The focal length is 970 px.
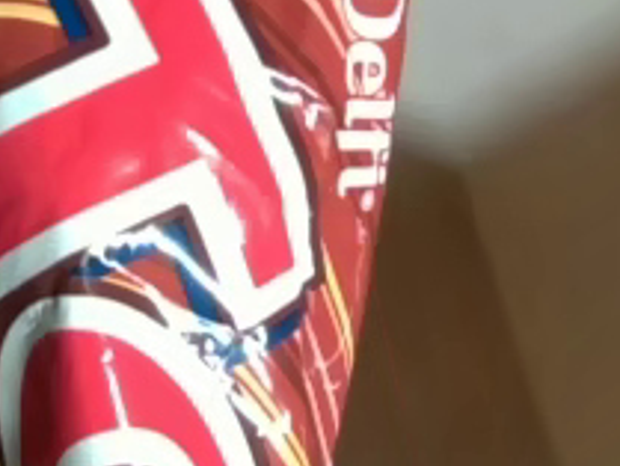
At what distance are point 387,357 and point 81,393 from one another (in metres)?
0.81

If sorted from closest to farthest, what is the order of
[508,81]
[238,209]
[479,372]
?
[238,209] → [479,372] → [508,81]

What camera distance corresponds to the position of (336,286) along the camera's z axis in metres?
0.08

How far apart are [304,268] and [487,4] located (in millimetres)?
939

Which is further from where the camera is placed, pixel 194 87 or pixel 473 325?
pixel 473 325

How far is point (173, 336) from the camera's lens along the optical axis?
0.223ft

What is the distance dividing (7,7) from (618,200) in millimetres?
983

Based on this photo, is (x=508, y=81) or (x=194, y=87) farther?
(x=508, y=81)

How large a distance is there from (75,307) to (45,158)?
1.1 cm

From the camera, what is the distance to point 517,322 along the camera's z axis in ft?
3.44

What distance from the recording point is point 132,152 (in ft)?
0.23

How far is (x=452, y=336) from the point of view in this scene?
96.4cm

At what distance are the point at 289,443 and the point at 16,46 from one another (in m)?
0.04

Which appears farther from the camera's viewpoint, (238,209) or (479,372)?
(479,372)

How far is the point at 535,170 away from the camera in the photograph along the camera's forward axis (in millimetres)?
1060

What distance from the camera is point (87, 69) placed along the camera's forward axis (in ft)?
0.24

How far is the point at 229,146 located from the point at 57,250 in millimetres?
16

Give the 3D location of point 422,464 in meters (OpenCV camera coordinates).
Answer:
(0.093, 0.197, 0.833)

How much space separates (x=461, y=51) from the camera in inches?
40.74

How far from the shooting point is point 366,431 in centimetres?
79.4

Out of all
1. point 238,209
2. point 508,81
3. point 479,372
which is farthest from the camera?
point 508,81

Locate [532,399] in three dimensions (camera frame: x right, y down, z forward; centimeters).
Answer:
(22.6, 17.2, 102.2)

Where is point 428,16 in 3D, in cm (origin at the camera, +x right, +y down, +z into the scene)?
(11.1, -20.9, 95.8)
